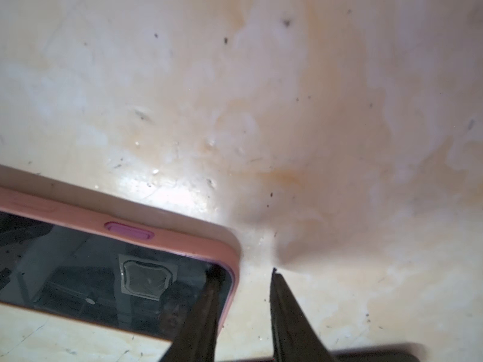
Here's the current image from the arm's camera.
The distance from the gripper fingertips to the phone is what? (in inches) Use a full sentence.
The gap between the jaw tips and the phone is about 3.7 inches.

